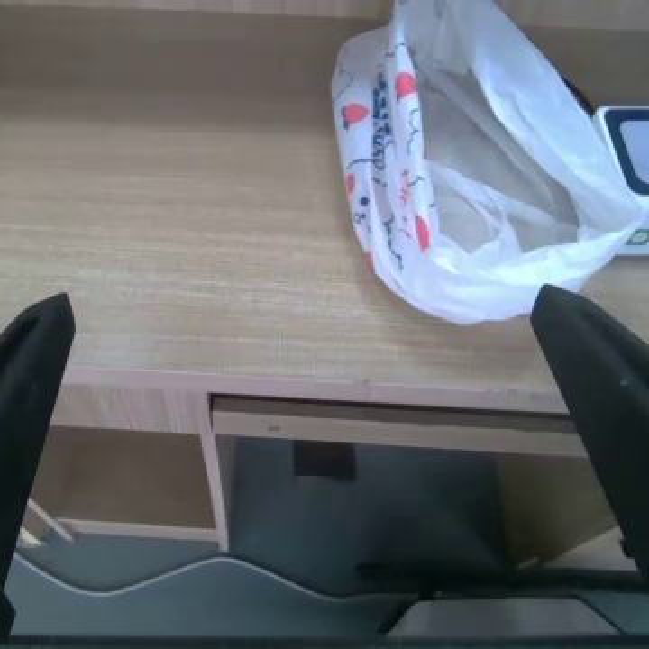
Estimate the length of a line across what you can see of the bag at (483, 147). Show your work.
Actual size ~ 20.0 cm
Edge pixels: (353, 221), (573, 97)
Size in pixels = sqrt((573 - 353)**2 + (221 - 97)**2) = 253 px
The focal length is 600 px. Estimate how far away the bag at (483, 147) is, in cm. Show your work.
Depth = focal length * actual size / size in pixels = 600 * 20.0 / 253 = 47.4 cm
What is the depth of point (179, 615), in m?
0.927
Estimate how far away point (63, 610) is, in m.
0.929
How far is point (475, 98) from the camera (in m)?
0.520
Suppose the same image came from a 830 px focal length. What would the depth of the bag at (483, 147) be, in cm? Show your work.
Depth = focal length * actual size / size in pixels = 830 * 20.0 / 253 = 65.6 cm
